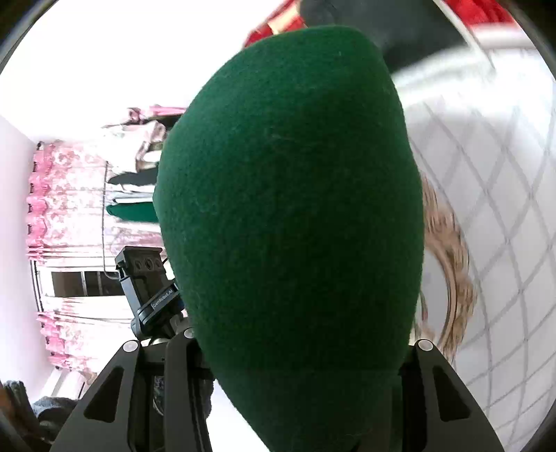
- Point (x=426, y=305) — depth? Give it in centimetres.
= 19.6
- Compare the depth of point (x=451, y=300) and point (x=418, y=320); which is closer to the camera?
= point (x=451, y=300)
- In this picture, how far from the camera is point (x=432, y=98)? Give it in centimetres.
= 15.6
